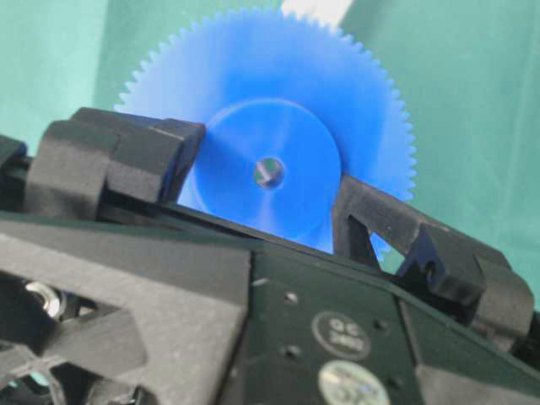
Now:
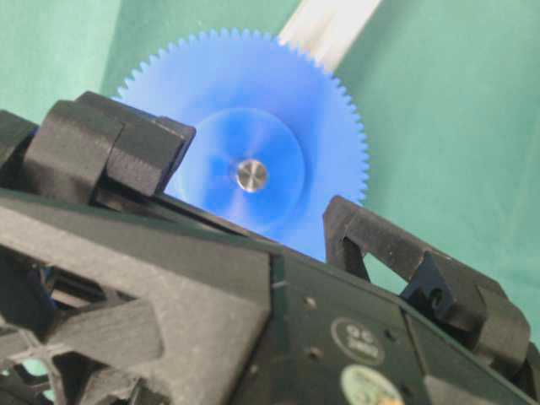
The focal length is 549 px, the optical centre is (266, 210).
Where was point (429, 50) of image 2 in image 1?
[408, 43]
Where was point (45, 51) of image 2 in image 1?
[49, 31]
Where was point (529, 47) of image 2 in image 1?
[503, 45]
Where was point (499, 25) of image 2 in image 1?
[475, 23]
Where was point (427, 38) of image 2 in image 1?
[407, 32]
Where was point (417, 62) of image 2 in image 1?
[396, 54]
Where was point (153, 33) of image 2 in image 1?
[150, 18]
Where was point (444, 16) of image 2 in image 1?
[423, 12]
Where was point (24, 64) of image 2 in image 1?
[28, 43]
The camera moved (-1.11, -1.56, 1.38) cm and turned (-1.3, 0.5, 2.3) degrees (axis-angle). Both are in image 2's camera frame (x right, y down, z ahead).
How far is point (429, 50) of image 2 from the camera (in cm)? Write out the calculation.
Match in image 1: (408, 43)
Lens distortion: small
Without the rotation = (408, 43) rotated by (1.3, -0.5, -2.3) degrees = (397, 24)
Disparity in x = 397 - 429 = -32 px
Pixels from centre = 397 - 266 = 131 px
Depth = (focal length * move right - pixels from centre * move ahead) / disparity = (549 * (-1.11) - 131 * 1.38) / (-32) = (-609.39 - 180.78) / (-32) = -790.17 / (-32) = 24.7 cm
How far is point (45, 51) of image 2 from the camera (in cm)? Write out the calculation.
Match in image 1: (49, 31)
Lens distortion: small
Without the rotation = (49, 31) rotated by (1.3, -0.5, -2.3) degrees = (34, 26)
Disparity in y = 26 - 51 = -25 px
Pixels from centre = 26 - 210 = -184 px
Depth = (focal length * move down - pixels from centre * move ahead) / disparity = (549 * (-1.56) - (-184) * 1.38) / (-25) = (-856.44 - (-253.92)) / (-25) = -602.52 / (-25) = 24.1 cm
